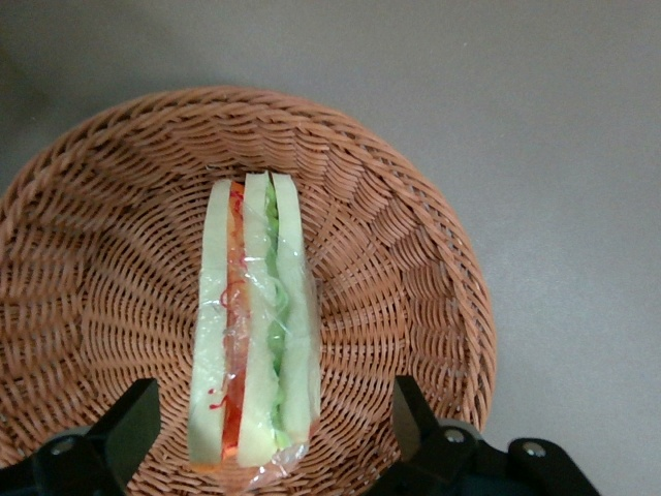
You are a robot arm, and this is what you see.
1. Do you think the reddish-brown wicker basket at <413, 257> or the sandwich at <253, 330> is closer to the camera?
the sandwich
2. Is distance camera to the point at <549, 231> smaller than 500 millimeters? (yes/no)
yes
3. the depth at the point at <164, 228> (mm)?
250 millimeters
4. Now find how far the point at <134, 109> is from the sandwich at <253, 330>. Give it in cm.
12.9 centimeters
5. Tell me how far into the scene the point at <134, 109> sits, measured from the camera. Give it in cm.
20.0 centimeters
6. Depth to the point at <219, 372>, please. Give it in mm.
151 millimeters
